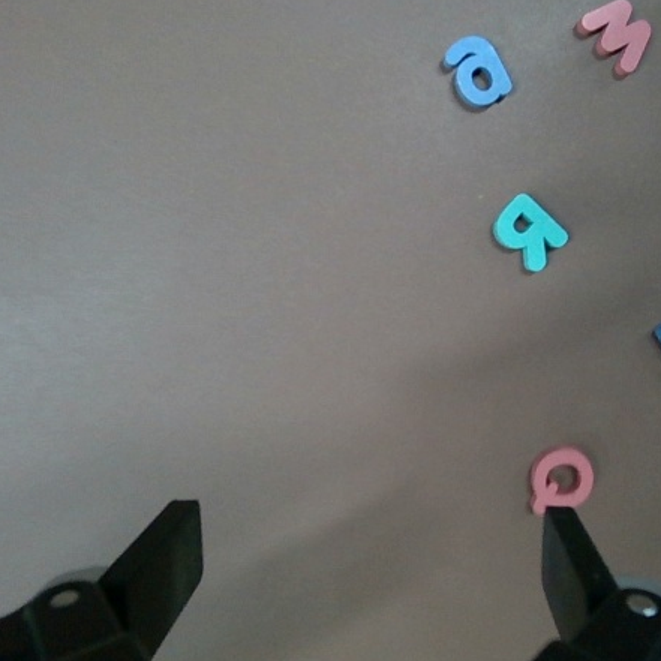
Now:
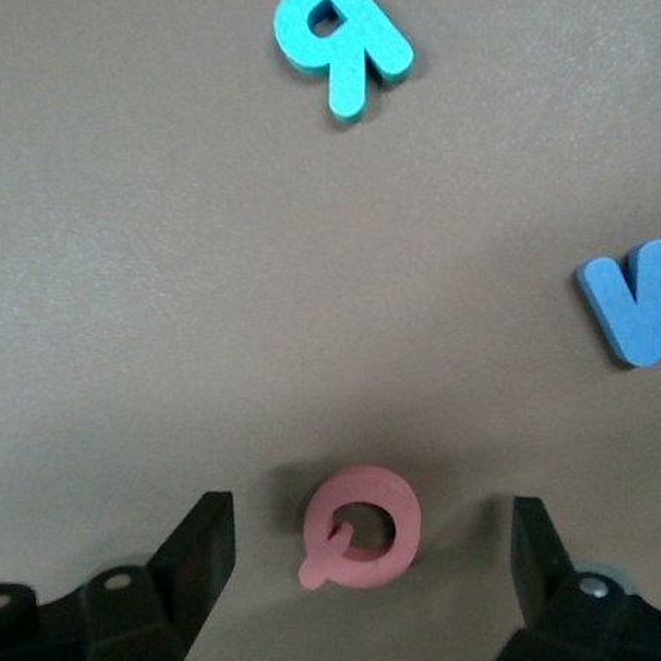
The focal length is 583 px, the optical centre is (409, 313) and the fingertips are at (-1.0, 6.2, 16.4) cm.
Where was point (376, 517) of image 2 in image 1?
[568, 471]
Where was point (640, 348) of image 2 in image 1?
out of view
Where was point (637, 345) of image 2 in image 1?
out of view
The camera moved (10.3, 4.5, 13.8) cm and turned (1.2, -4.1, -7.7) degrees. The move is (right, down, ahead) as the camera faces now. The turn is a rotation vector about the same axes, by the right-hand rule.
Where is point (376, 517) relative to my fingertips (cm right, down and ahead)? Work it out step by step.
Same point in image 1: (568, 471)
Lens distortion: small
Corrected for the turn = (568, 471) rotated by (-1.2, 4.1, 7.7) degrees = (591, 511)
Parallax in x = 591 - 376 = 215 px
Pixels from centre = 591 - 409 = 182 px
Depth = (focal length * move right - pixels from centre * move ahead) / parallax = (583 * 10.3 - 182 * 13.8) / 215 = (6004.9 - 2511.6) / 215 = 3493.3 / 215 = 16.2 cm
Right of the camera = (x - centre x) * depth / focal length = (376 - 409) * 16.2 / 583 = -0.9 cm
Down from the camera = (y - centre y) * depth / focal length = (517 - 313) * 16.2 / 583 = 5.7 cm
Offset = (right, down, depth) - fingertips = (-0.9, 5.7, 16.2) - (-1.0, 6.2, 16.4) = (0.1, -0.5, -0.2) cm
Between the fingers? yes
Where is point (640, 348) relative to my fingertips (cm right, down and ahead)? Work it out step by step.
Same point in image 1: out of view, so can't triangulate
Estimated depth ~ 14.9 cm
Right of the camera = (x - centre x) * depth / focal length = (640 - 409) * 14.9 / 583 = 5.9 cm
Down from the camera = (y - centre y) * depth / focal length = (348 - 313) * 14.9 / 583 = 0.9 cm
Offset = (right, down, depth) - fingertips = (5.9, 0.9, 14.9) - (-1.0, 6.2, 16.4) = (6.9, -5.3, -1.5) cm
Between the fingers? no
